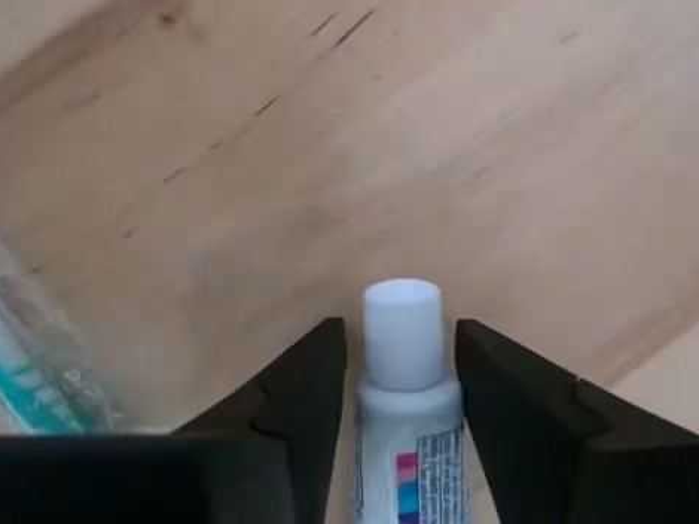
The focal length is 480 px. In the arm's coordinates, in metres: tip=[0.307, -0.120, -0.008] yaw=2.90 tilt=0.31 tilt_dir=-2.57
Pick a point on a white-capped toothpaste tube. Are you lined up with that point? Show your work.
White-capped toothpaste tube: pixel (411, 491)
Where the gripper would land: (402, 344)
Offset right in the picture ≈ -0.005 m
Offset up in the picture ≈ -0.023 m
Picture right, in the arm's axes = (cos(yaw), sin(yaw)) = (cos(2.90), sin(2.90)) = (-0.971, 0.239)
Picture up, in the arm's axes = (-sin(yaw), cos(yaw)) = (-0.239, -0.971)
Move = offset right · picture right + offset up · picture up = -0.005 · (-0.971, 0.239) + (-0.023) · (-0.239, -0.971) = (0.010, 0.021) m
Target = tip + move = (0.307, -0.120) + (0.010, 0.021) = (0.317, -0.099) m
Length of the move = √(0.010² + 0.021²) = 0.023 m
Lined up (within 0.02 m)? 0.023 ≥ 0.02, so no
